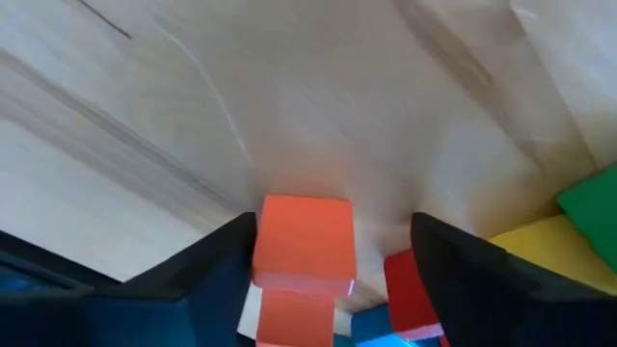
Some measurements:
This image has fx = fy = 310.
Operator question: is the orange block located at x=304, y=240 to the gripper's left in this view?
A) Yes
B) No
A) Yes
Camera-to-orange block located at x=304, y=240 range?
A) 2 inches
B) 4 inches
B) 4 inches
